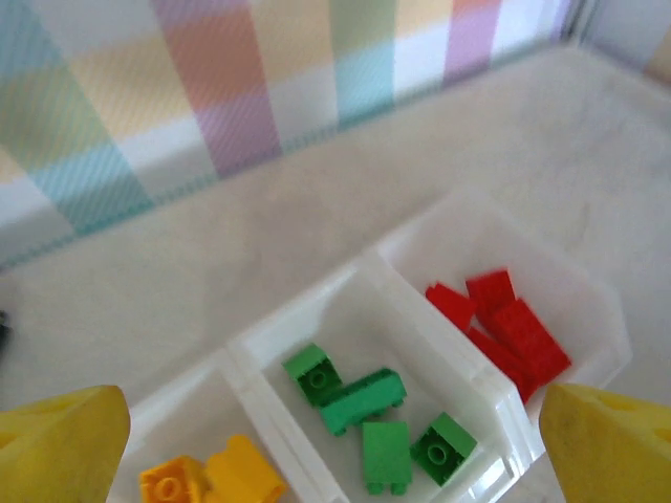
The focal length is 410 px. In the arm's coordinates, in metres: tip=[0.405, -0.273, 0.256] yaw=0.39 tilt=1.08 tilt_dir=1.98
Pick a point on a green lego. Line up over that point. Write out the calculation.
Green lego: at (446, 444)
Going straight down, the gripper lands at: (348, 502)
Gap right in the image ≈ 0.069 m
Gap up in the image ≈ 0.032 m
Image right, in the arm's axes = (cos(yaw), sin(yaw)) = (cos(0.39), sin(0.39)) = (0.925, 0.380)
Image up, in the arm's axes = (-sin(yaw), cos(yaw)) = (-0.380, 0.925)
Move = gap right · image right + gap up · image up = 0.069 · (0.925, 0.380) + 0.032 · (-0.380, 0.925) = (0.052, 0.056) m
New position = tip + move = (0.405, -0.273) + (0.052, 0.056) = (0.457, -0.217) m
Distance to move = √(0.052² + 0.056²) = 0.076 m
Lined up before moving (within 0.02 m)? 0.076 ≥ 0.02, so no
